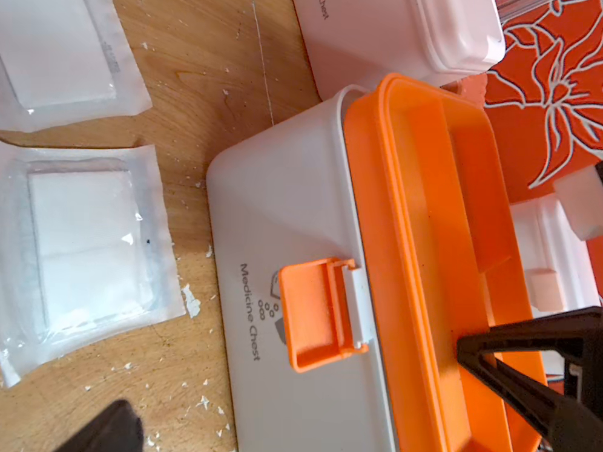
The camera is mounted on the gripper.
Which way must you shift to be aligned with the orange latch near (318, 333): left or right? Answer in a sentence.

I'd say left.

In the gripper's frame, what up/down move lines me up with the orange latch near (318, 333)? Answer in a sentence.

The gripper should go 52 millimeters down.

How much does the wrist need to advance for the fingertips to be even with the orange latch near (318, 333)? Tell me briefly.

Something like 77 millimeters.

